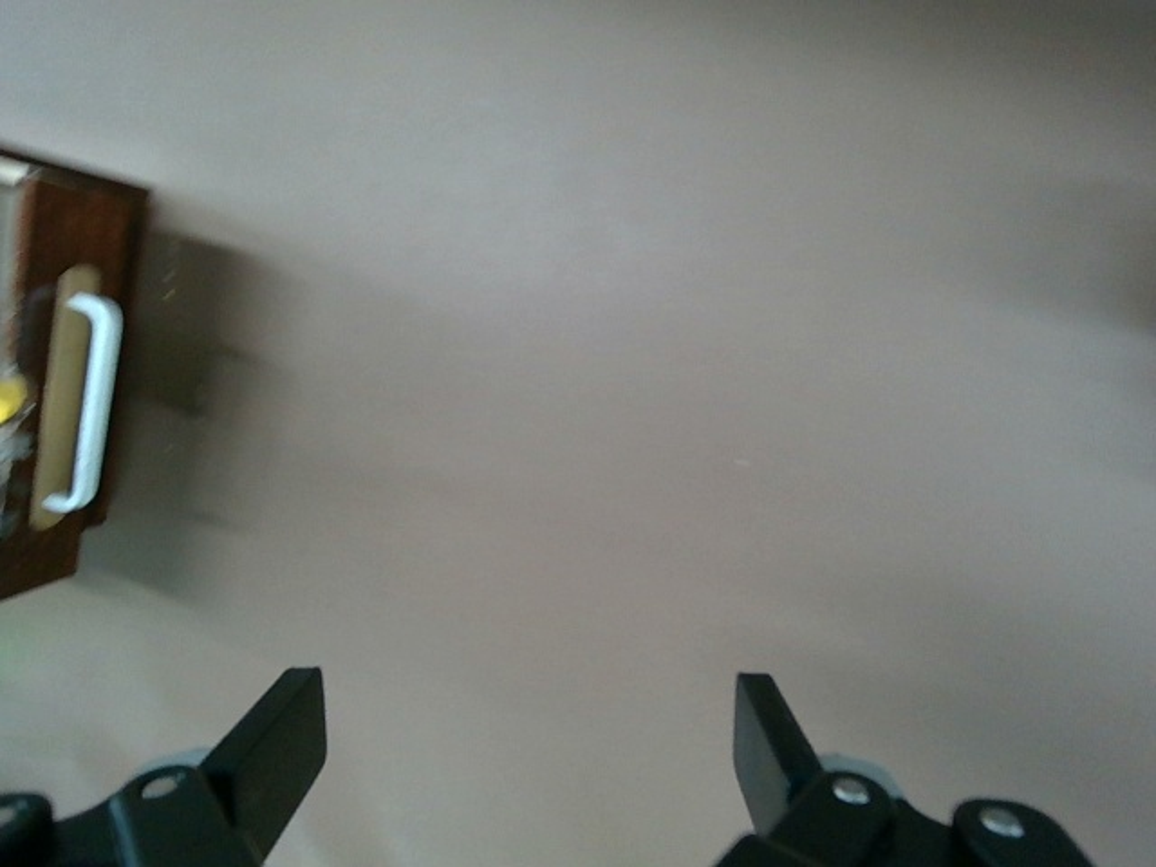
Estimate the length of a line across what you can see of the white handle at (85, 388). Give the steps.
True span ≈ 16.6 cm
Opposite edges: (71, 511), (97, 296)
Span in the image = √((97 - 71)² + (511 - 296)²) = 217 px
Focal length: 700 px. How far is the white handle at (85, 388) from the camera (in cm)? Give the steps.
Depth = focal length × true span / span in the image = 700 × 16.6 / 217 = 53.5 cm
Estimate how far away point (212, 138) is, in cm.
64.0
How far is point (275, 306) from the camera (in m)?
0.645
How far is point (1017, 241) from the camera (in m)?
0.500
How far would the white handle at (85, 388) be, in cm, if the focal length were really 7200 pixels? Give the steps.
Depth = focal length × true span / span in the image = 7200 × 16.6 / 217 = 550.8 cm
